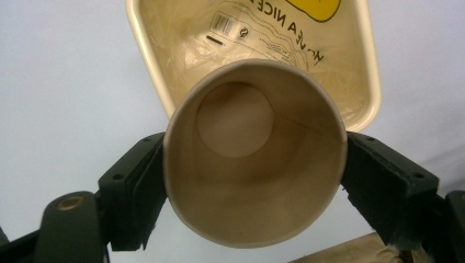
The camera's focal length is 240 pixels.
The real width of the tan paper cup located at (x=256, y=149) is roughly 6.9 cm.
Comparing the cream square bin with the tan paper cup located at (x=256, y=149), the nearer to the camera is the tan paper cup.
